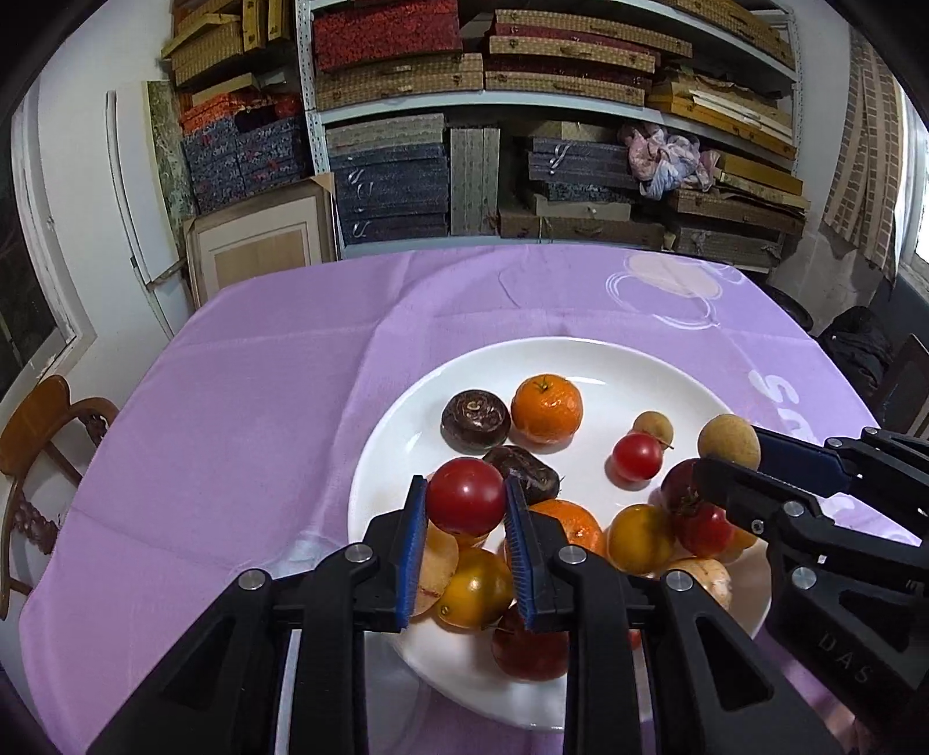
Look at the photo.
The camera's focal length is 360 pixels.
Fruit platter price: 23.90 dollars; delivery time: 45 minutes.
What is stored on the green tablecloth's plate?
The tablecloth is purple, not green; the plate holds fruit.
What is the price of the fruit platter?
The fruit platter costs 23.90 dollars.
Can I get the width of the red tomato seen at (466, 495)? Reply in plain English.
To grasp the red tomato seen at (466, 495), the gripper must open about 1.0 inches.
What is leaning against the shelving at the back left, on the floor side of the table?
A picture frame
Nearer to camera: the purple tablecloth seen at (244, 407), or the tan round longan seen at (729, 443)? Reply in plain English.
Weighing the purple tablecloth seen at (244, 407) against the tan round longan seen at (729, 443) for camera distance, the nearer is the tan round longan.
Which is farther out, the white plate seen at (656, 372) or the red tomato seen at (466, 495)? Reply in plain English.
Between the white plate seen at (656, 372) and the red tomato seen at (466, 495), the more distant from the lens is the white plate.
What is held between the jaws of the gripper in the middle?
A small round red tomato
